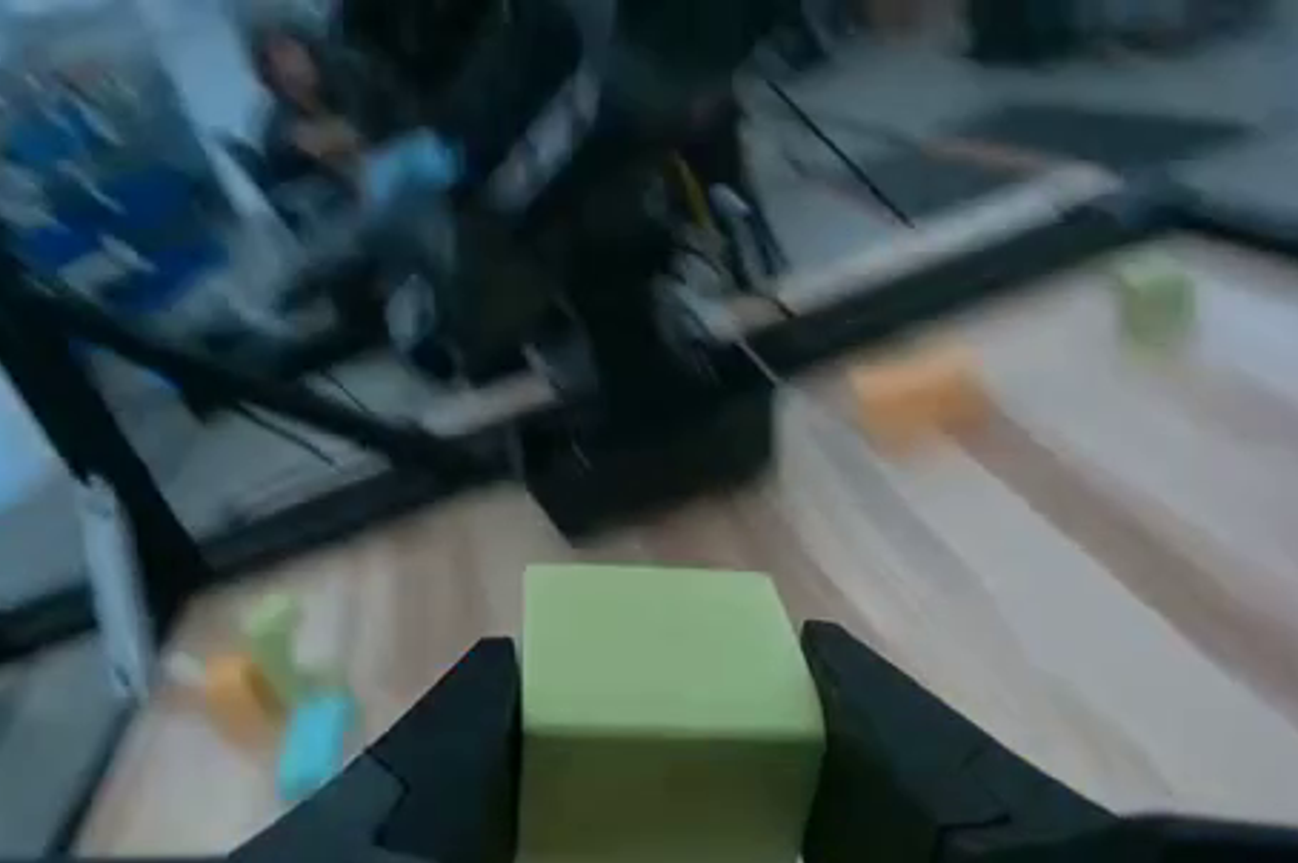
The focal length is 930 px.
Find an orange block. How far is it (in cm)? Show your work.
Location: (916, 390)
Endpoints: (857, 415), (976, 375)
Size in pixels = √((976 − 857)² + (415 − 375)²) = 126 px
Physical size ≈ 6.6 cm
Distance = focal length × physical size ÷ size in pixels = 930 × 6.6 ÷ 126 = 48.7 cm
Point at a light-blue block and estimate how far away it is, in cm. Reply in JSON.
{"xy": [318, 727], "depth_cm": 45.7}
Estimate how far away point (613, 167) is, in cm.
30.4
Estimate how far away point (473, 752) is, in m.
0.075
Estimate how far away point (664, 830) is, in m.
0.091
